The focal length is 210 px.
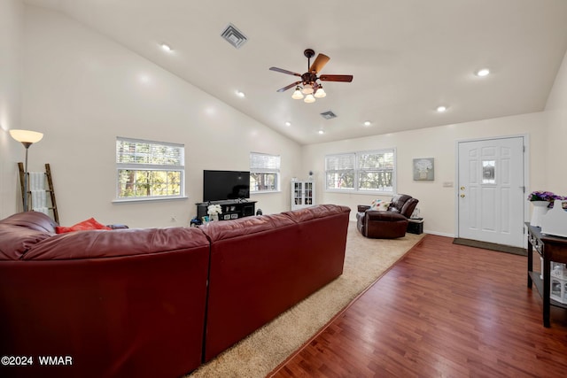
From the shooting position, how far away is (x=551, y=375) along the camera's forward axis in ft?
4.51

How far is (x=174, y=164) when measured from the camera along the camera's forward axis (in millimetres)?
4547

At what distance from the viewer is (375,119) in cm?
492

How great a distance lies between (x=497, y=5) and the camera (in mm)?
2150

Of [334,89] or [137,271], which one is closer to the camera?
[137,271]

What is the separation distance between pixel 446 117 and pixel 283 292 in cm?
476

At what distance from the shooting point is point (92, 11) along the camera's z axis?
10.4ft

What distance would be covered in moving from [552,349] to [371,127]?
4.61 m

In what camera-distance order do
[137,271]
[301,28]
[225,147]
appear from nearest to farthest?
1. [137,271]
2. [301,28]
3. [225,147]

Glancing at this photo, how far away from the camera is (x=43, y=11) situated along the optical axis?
318 centimetres

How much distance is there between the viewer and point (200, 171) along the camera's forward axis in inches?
191

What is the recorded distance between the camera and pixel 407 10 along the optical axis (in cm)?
232

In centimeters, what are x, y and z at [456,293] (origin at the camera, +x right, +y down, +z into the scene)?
(192, 116, 236)

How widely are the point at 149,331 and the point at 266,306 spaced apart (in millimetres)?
873

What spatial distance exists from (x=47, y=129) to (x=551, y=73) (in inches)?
285

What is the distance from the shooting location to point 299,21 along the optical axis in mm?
2684

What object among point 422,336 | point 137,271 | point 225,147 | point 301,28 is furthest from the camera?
point 225,147

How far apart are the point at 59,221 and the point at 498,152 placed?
772 cm

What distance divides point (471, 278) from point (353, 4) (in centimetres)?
360

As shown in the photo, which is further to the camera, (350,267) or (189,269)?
(350,267)

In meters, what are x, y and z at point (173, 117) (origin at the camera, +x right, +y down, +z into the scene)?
(-2.29, -1.49, 4.42)

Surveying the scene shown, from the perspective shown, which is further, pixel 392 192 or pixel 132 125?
pixel 392 192

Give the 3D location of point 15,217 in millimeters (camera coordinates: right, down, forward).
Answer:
(-1847, 195, 1465)
